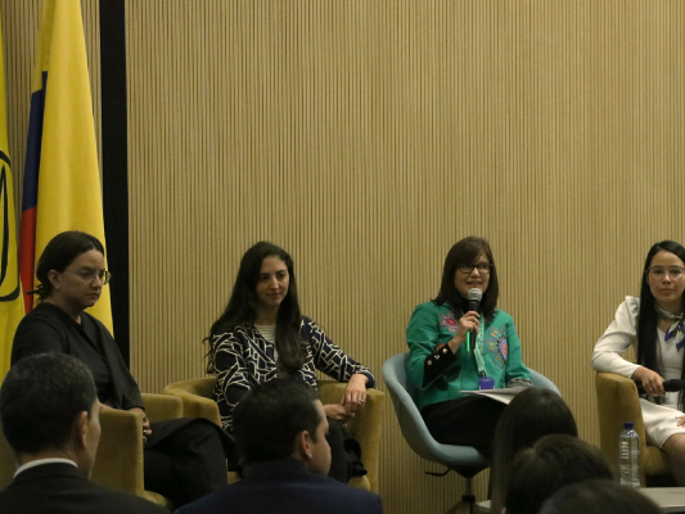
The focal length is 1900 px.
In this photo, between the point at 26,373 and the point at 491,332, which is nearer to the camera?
the point at 26,373

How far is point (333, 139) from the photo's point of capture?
952 centimetres

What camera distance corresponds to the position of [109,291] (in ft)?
29.0

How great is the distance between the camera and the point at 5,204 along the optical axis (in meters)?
8.13

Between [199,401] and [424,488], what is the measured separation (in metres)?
2.73

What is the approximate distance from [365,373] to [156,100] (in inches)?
72.3

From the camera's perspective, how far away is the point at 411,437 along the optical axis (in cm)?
823

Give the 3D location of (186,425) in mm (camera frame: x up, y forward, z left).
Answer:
(-602, 6756, 554)

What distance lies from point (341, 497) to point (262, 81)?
5787 millimetres

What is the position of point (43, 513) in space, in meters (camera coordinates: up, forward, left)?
(-0.45, 3.30, 0.52)

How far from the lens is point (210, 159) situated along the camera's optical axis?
922 cm

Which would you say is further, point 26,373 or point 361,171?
point 361,171

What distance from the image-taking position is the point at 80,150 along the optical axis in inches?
324

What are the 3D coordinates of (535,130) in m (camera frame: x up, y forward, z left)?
(0.67, 10.00, -1.02)

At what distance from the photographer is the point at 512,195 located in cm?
993

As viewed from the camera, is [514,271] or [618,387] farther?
[514,271]

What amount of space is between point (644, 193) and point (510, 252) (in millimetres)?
890

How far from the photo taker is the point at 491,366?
8873mm

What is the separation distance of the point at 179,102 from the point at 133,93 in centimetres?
24

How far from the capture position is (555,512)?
244cm

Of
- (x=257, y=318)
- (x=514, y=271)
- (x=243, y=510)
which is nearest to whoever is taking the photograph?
(x=243, y=510)

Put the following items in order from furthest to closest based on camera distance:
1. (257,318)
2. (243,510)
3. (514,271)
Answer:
(514,271) > (257,318) > (243,510)

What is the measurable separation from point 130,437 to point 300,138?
341 centimetres
